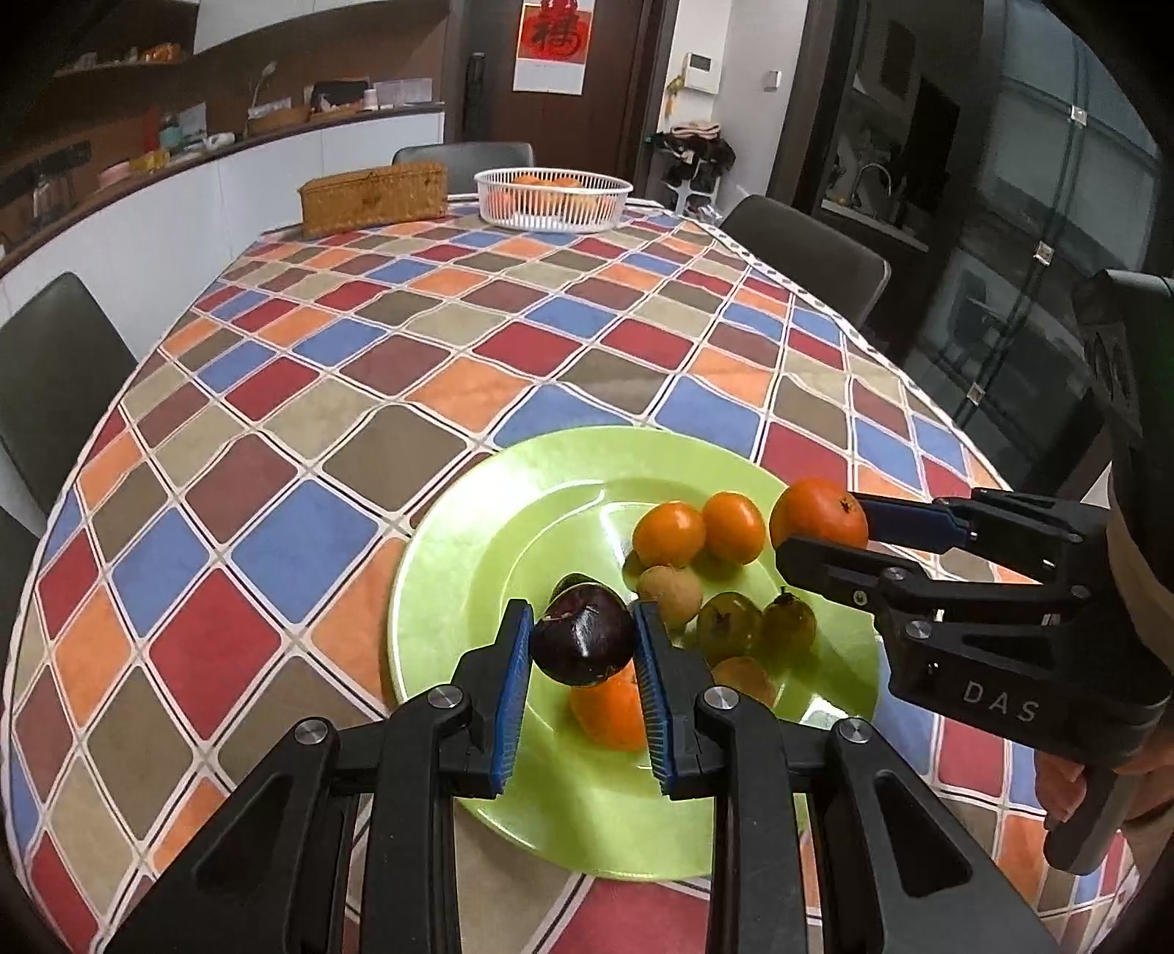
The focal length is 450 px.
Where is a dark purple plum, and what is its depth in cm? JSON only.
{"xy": [584, 641], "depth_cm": 10.3}
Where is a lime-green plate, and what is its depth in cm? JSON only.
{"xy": [470, 558], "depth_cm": 18.9}
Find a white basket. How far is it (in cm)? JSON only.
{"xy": [552, 199], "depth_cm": 54.9}
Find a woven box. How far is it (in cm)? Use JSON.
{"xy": [373, 197], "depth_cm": 54.8}
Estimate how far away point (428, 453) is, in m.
0.249
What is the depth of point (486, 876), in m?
0.115
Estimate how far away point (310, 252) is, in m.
0.506
